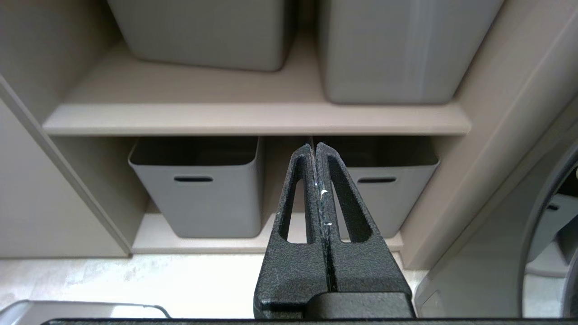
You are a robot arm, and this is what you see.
In camera coordinates, the surface at (x=15, y=202) has a depth of 0.579 metres.
The surface at (x=390, y=157) appears at a camera distance of 0.801 metres.
Of the surface at (x=27, y=110) and the surface at (x=149, y=161), the one in front from the camera's view is the surface at (x=27, y=110).
The surface at (x=71, y=165) appears at a camera distance of 0.535 metres.
The distance between the lens and the surface at (x=133, y=181) is 0.768 metres.
The camera's distance to the surface at (x=479, y=64) comes out to 0.472 metres.
